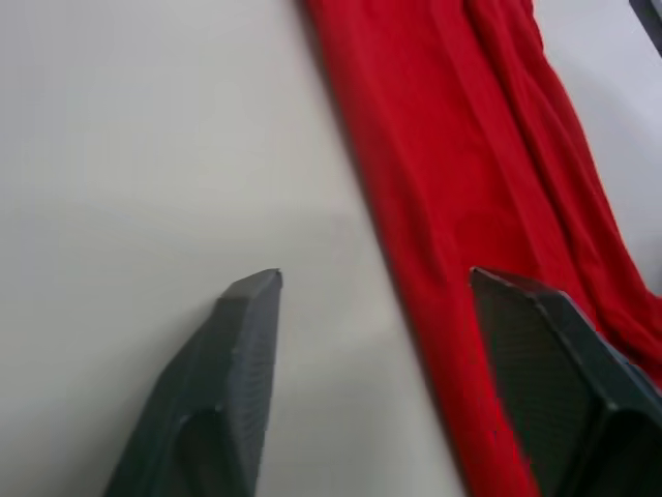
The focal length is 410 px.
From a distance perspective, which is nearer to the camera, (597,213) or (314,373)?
(314,373)

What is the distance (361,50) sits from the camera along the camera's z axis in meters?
0.140

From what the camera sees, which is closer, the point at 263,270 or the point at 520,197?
the point at 263,270

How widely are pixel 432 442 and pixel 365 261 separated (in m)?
0.055

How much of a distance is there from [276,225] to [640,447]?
0.285 feet

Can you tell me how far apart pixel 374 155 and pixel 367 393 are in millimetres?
72

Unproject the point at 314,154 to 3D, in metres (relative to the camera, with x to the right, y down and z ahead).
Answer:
(-0.005, -0.029, 0.128)

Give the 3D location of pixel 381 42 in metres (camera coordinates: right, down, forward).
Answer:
(0.017, -0.071, 0.140)

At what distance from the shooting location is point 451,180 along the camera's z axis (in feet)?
0.439

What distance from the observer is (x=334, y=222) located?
0.402 ft

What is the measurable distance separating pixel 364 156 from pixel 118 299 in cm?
8.3

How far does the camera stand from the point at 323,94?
140 mm

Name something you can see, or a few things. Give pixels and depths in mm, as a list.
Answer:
- red cloth (465, 155): 142 mm

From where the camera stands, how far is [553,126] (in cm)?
19.7

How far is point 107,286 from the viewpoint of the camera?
0.275 feet

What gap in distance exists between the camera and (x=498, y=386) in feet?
0.271

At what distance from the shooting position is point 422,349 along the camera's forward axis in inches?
4.71

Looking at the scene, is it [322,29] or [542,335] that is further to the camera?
[322,29]
